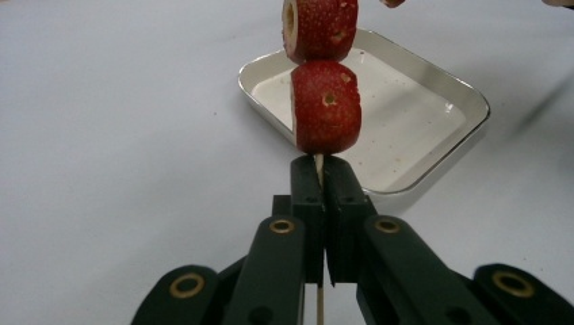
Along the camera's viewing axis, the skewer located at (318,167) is 96 mm out.
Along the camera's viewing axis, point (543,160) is 212 mm out.
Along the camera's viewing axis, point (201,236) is 156 mm out.
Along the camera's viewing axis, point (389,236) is 66 mm out.
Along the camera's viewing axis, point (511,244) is 167 mm out.
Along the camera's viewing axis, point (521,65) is 295 mm out.
